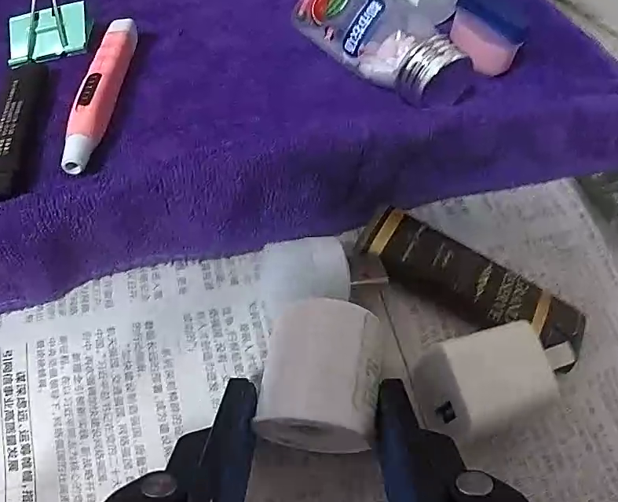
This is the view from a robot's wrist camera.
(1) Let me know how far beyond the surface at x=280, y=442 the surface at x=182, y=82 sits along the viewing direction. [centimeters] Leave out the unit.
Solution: 7.6
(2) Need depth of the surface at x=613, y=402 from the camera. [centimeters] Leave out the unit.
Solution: 13.0
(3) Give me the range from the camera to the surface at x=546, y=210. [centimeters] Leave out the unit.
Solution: 17.3
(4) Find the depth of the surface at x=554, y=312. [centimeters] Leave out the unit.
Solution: 13.7
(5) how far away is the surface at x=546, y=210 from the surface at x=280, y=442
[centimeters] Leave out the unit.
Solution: 13.4
